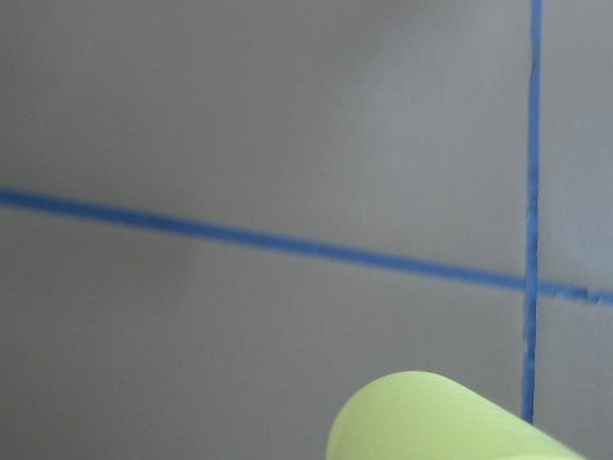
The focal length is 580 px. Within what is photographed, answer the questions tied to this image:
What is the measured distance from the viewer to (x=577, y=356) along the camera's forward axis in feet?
1.240

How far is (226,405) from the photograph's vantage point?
0.304m

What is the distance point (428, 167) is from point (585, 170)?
0.409 feet

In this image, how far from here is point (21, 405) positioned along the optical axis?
27.8 centimetres

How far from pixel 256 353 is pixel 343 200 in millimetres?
99

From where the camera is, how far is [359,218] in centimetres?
33.5

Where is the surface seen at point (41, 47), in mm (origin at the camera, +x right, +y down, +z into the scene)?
(-139, -95, 300)

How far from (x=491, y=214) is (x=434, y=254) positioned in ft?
0.162

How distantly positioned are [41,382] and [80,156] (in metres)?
0.115

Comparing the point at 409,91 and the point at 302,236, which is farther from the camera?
the point at 409,91

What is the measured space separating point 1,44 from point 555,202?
0.344 m

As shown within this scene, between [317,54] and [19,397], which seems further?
[317,54]

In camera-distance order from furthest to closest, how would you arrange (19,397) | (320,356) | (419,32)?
(419,32) → (320,356) → (19,397)

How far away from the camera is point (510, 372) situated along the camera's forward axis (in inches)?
14.00

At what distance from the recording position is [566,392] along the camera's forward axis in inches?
14.68

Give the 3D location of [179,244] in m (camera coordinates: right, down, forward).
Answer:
(-0.068, 0.008, 0.308)

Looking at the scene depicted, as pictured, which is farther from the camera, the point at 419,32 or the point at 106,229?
the point at 419,32

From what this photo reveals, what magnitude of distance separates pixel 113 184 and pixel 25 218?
0.046 m

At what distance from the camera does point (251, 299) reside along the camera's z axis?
31.2cm

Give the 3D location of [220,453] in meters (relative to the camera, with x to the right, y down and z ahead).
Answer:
(-0.045, 0.117, 0.301)

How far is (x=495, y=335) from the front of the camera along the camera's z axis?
1.162 feet

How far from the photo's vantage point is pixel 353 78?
34.8 cm

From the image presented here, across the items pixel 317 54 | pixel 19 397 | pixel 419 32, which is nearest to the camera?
pixel 19 397
